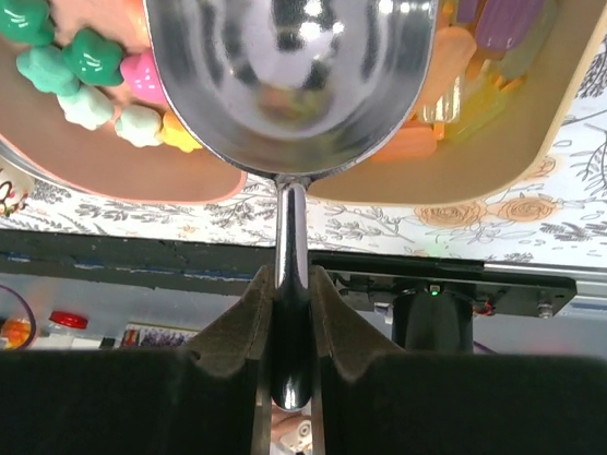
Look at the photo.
How far from the pink tray near 80,160 is the spot at 440,450? I get 20.9 cm.
Please report the distance between the lens and the gripped metal scoop near 287,51. 12.4 cm, roughly.
Say which is more distant from the camera: the spot at 423,50 or the pink tray near 80,160. The more distant is the pink tray near 80,160.
Determine the distance from the gripped metal scoop near 287,51 to the spot at 528,280. Somewhere around 27.9 cm.
